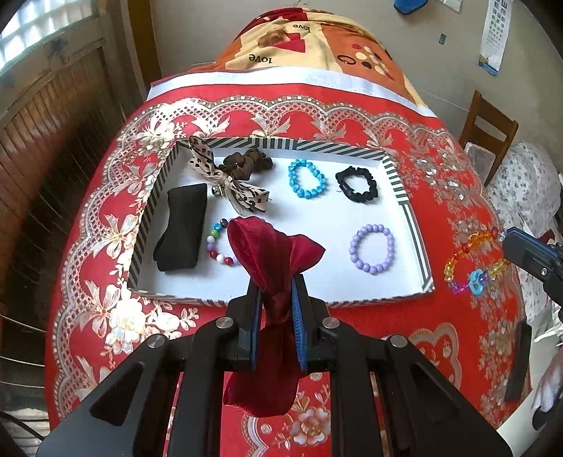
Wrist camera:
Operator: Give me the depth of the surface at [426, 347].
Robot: 20.3 cm.
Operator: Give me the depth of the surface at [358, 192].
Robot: 29.7 cm.
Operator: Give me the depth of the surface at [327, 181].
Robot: 31.5 cm.
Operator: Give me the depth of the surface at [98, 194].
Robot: 27.3 cm.
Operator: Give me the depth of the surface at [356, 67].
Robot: 42.0 cm.
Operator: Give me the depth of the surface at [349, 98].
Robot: 39.4 cm.
